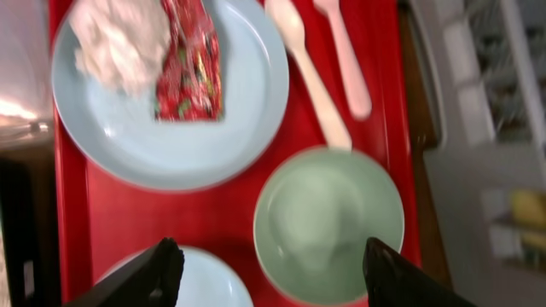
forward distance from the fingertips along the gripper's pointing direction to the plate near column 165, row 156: 5.5 inches
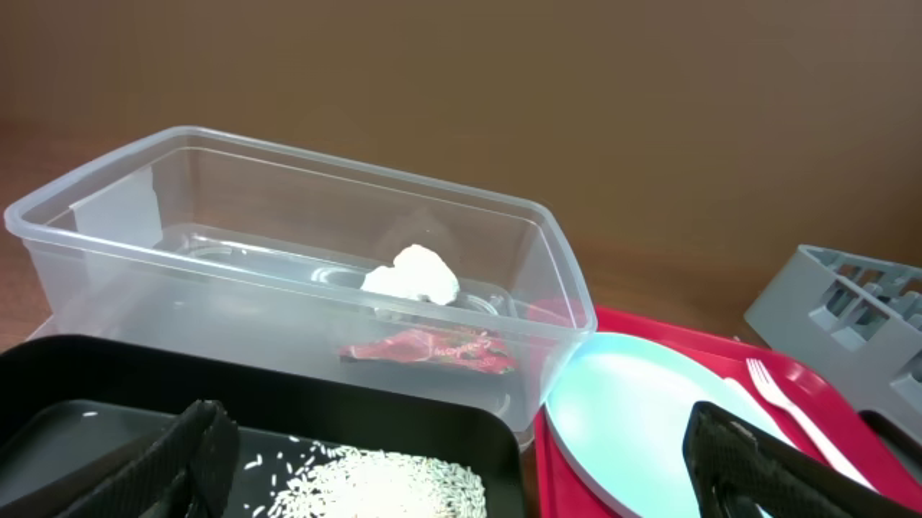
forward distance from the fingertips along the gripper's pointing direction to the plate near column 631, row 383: 9.2 inches
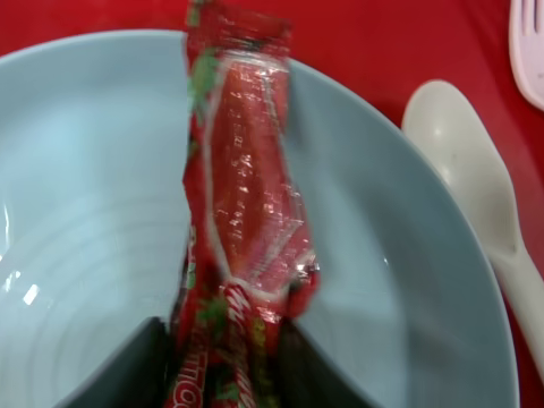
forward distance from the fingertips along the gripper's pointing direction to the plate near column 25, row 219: 1.1 inches
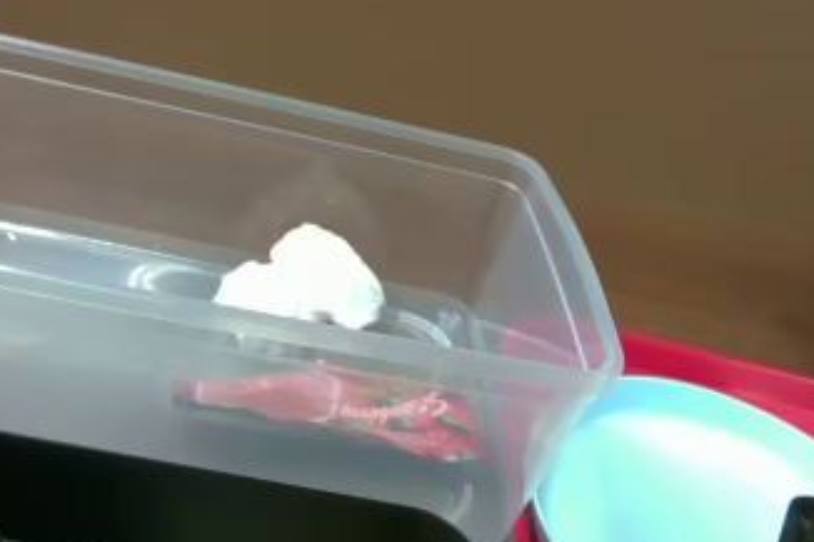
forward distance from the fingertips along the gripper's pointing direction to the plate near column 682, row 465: 9.2 inches
